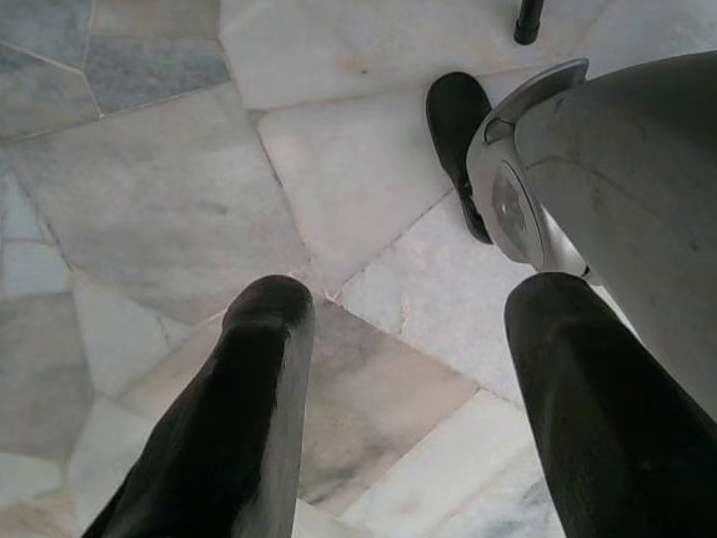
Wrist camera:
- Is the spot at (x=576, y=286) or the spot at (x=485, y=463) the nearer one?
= spot at (x=576, y=286)
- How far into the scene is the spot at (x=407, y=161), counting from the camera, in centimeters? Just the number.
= 59
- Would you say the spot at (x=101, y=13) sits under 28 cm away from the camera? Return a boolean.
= False
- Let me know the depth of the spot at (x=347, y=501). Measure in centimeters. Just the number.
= 75
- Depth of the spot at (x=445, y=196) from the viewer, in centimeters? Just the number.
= 59
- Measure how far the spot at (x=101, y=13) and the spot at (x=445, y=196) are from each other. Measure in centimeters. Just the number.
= 45
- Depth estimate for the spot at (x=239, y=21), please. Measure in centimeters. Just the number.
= 57
